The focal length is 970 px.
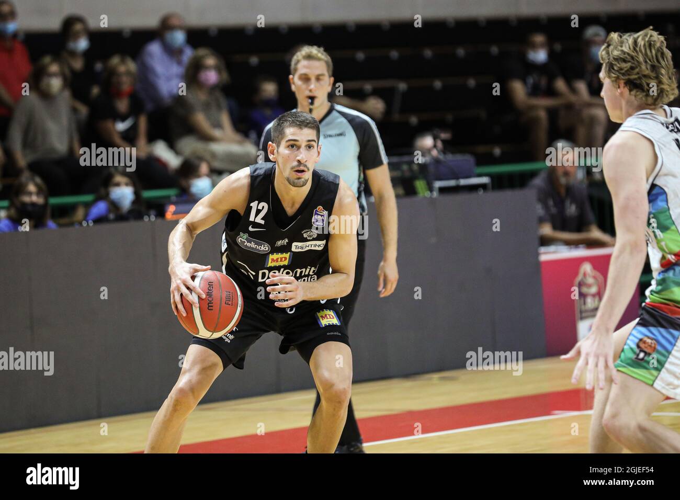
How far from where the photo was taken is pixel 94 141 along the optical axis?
9.98 meters

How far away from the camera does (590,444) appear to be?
3955mm

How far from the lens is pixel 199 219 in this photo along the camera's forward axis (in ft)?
15.0

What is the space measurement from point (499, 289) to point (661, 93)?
17.7 ft

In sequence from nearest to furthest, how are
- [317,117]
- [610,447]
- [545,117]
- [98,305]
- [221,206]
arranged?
[610,447], [221,206], [317,117], [98,305], [545,117]

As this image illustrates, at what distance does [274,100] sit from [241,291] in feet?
21.7

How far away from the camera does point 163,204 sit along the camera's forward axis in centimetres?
870

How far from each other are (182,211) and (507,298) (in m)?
3.17

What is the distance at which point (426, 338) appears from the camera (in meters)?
8.73

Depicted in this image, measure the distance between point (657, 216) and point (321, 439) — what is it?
1.89m

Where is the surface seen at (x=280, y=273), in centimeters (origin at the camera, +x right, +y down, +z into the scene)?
(-29, 11, 467)

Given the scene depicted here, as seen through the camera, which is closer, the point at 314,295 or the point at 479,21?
the point at 314,295

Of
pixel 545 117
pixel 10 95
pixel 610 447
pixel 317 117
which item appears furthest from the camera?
pixel 545 117

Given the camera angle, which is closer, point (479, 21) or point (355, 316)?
point (355, 316)

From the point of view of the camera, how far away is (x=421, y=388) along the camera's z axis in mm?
8008

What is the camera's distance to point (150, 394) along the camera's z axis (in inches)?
295

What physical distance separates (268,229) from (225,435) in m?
2.29

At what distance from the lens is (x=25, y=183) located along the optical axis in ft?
24.7

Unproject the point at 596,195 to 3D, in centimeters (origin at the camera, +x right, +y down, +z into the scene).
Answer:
(289, -61, 1091)

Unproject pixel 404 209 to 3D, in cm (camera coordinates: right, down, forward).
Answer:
(57, -36, 859)

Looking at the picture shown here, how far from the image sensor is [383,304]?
8508mm

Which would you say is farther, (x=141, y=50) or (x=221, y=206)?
(x=141, y=50)
